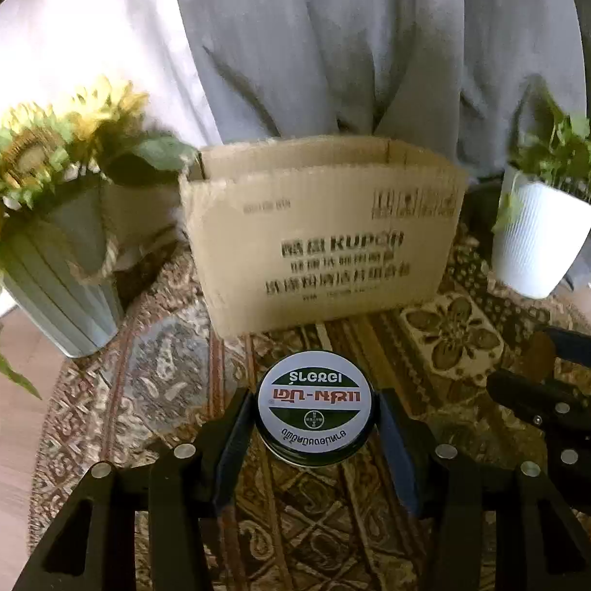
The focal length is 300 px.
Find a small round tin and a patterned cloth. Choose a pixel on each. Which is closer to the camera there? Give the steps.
Small round tin: pixel (313, 417), depth ≈ 10.5 cm
Patterned cloth: pixel (311, 544), depth ≈ 14.5 cm
Comparison: 10.5 < 14.5
Closer: small round tin
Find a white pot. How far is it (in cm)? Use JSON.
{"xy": [534, 249], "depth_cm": 27.7}
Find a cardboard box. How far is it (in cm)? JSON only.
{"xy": [311, 230], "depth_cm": 21.1}
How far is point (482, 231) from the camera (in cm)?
40.1
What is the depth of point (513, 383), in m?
0.116
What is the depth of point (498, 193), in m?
0.381
